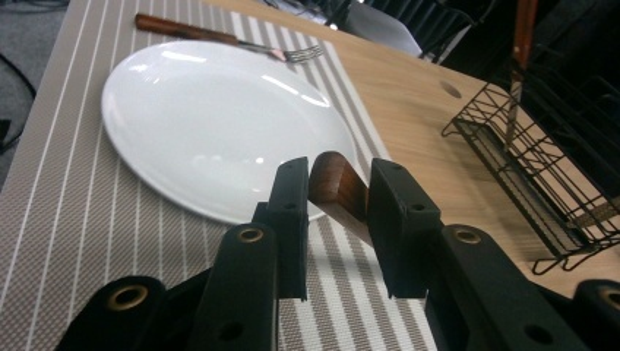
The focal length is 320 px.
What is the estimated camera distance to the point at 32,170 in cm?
17.8

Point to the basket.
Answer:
[540, 168]

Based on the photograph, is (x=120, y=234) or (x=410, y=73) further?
(x=410, y=73)

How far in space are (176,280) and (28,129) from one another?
0.132 metres

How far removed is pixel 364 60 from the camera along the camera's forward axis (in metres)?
0.486

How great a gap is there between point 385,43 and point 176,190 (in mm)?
1062

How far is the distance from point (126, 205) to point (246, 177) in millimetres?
81

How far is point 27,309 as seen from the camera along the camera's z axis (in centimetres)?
14.0

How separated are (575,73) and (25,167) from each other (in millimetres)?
1762

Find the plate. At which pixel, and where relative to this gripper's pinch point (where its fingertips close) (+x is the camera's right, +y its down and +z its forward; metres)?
(220, 116), offset (-0.085, -0.057, 0.152)

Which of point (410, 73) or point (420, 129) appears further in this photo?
point (410, 73)

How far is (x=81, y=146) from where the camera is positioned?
0.199 meters

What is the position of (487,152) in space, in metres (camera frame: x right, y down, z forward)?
(0.254, -0.033, 0.451)

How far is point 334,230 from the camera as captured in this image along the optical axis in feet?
0.809

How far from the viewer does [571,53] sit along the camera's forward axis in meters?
1.352

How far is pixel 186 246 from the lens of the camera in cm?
18.9

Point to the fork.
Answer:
(220,37)

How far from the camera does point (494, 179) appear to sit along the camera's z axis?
0.381 m

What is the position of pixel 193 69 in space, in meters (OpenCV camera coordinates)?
(-0.104, -0.095, 0.284)

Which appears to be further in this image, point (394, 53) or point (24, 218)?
point (394, 53)
